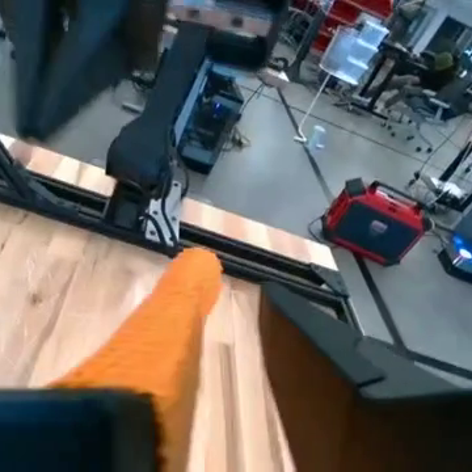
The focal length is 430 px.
Query: Horizontal alignment with the orange fabric at pixel [147, 361] requires moving which way, left or right? Reply in plain English.
Result: Hmm, left.
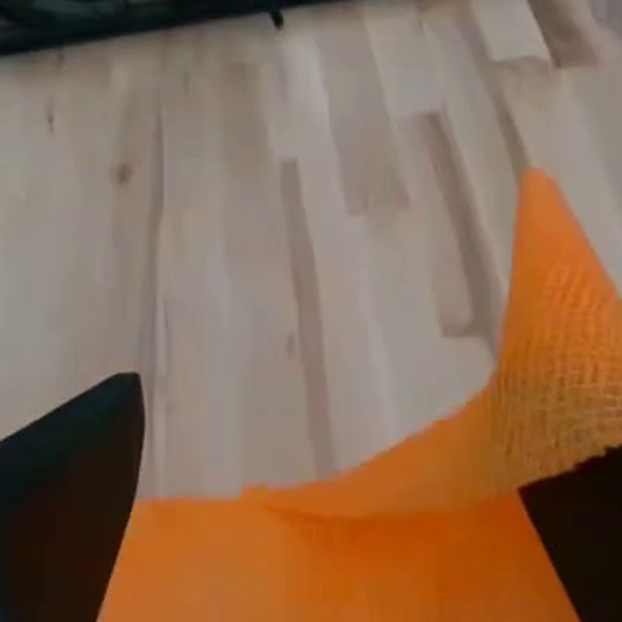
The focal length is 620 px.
Query: Horizontal alignment with the orange fabric at pixel [385, 556] requires moving which way, left or right? Reply in plain English.
Result: Hmm, right.
